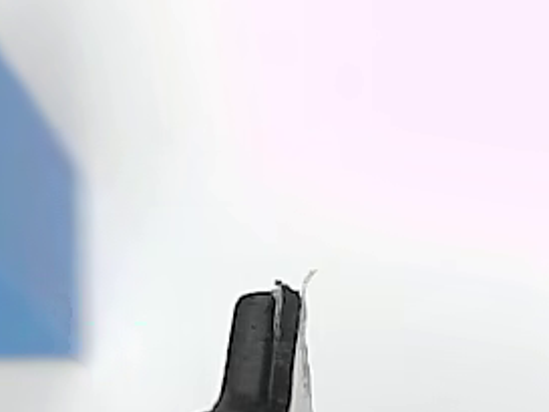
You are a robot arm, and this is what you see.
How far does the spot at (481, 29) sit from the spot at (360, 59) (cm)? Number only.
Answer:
3.1
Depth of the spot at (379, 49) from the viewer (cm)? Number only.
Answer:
34.1
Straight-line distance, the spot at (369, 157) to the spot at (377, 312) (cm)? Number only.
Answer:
3.9
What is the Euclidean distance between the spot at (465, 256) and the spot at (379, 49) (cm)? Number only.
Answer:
5.9
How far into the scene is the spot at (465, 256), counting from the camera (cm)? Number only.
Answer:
31.5
